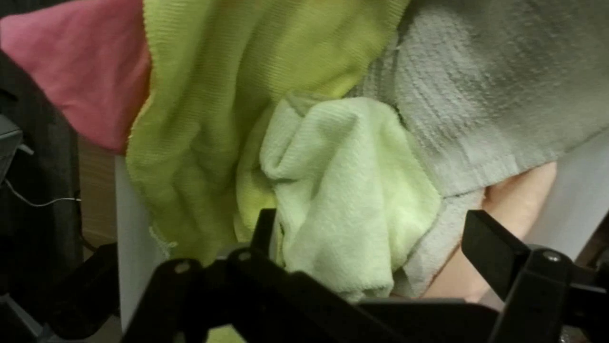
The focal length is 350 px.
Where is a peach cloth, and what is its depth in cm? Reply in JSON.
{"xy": [462, 278], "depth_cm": 18.9}
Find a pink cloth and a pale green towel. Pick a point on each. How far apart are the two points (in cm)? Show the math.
Pink cloth: pixel (90, 71), depth ≈ 18.6 cm
Pale green towel: pixel (351, 191), depth ≈ 18.4 cm
Difference in the image plane ≈ 15.3 cm
Depth difference = 18.6 - 18.4 = 0.2 cm
Distance = √(difference in the image plane² + depth difference²) = √(15.3² + 0.2²) = 15.3 cm
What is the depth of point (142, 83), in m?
0.191
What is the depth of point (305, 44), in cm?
19.1
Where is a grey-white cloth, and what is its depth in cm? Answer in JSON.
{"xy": [485, 95], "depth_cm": 19.2}
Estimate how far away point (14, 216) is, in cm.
196.2
